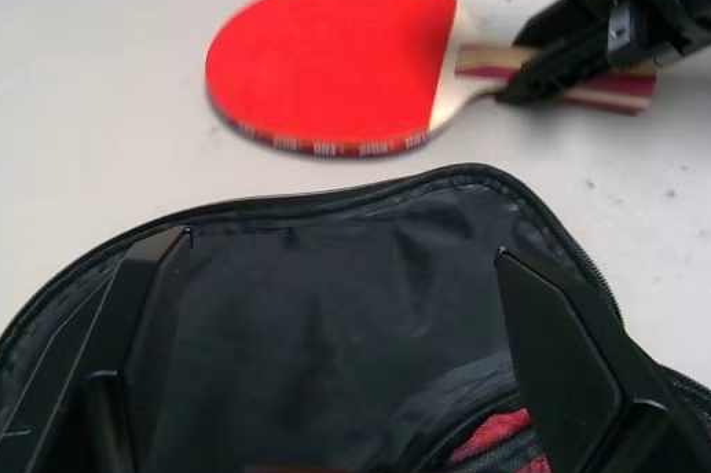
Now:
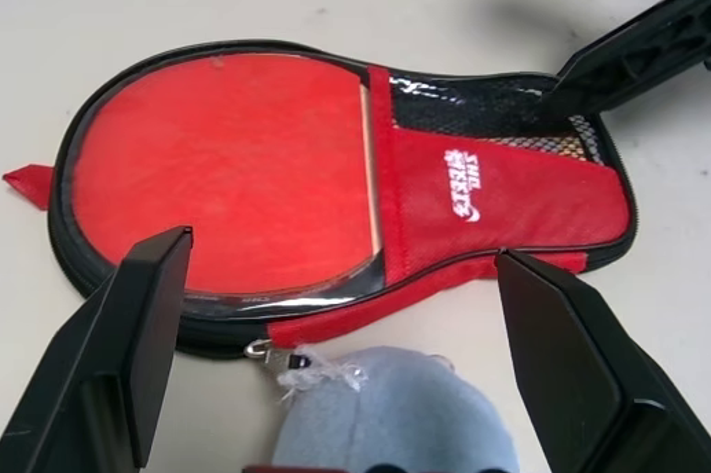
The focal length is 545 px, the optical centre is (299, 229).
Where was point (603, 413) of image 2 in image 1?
on the gripper
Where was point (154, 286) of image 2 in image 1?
on the gripper
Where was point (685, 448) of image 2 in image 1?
on the gripper
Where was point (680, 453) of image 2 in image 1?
on the gripper
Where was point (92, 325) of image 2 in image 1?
on the gripper
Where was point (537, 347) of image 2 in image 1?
on the gripper
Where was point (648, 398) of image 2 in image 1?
on the gripper
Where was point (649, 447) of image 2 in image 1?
on the gripper
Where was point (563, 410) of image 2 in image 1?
on the gripper
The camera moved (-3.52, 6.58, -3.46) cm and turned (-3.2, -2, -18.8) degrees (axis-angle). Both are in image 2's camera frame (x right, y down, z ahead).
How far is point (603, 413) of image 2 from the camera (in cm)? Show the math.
Same point in image 1: it moves with the camera, so can't triangulate
Depth ≈ 8.2 cm
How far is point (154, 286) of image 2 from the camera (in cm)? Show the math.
Same point in image 1: it moves with the camera, so can't triangulate
Depth ≈ 9.8 cm
